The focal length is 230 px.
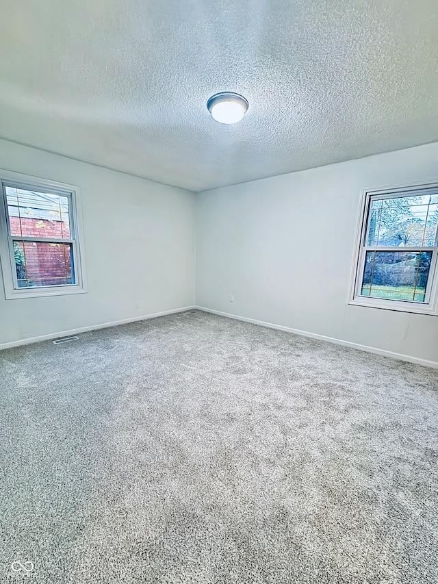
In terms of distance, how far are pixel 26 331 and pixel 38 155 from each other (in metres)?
2.20

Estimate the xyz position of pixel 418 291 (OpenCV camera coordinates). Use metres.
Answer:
(2.35, -0.01, 2.74)

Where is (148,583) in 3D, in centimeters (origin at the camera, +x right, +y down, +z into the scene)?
(-26, 109, 87)

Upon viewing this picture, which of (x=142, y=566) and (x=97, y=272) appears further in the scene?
(x=97, y=272)

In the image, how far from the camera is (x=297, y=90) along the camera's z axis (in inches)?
68.6

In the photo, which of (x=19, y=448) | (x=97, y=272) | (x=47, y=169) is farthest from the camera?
(x=97, y=272)

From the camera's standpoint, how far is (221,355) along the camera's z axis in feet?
9.32

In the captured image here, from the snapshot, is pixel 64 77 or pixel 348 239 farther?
pixel 348 239

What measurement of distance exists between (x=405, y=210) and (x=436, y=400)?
80.6 inches

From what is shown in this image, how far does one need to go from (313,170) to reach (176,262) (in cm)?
278

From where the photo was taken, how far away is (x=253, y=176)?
3.68 meters

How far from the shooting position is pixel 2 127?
91.7 inches

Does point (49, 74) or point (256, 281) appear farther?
point (256, 281)

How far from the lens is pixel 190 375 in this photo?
93.5 inches

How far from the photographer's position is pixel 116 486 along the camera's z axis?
1.24 m

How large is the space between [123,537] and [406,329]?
3.21 meters

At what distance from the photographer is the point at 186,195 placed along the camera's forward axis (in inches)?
180

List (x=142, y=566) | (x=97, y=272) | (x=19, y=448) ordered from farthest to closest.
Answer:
(x=97, y=272) > (x=19, y=448) > (x=142, y=566)

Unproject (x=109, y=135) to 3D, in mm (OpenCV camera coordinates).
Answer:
(-1156, -1642, 2449)

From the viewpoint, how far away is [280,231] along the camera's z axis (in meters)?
3.65

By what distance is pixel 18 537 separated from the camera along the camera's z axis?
3.28ft

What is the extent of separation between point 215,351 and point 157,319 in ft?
5.62

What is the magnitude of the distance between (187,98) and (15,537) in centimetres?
279
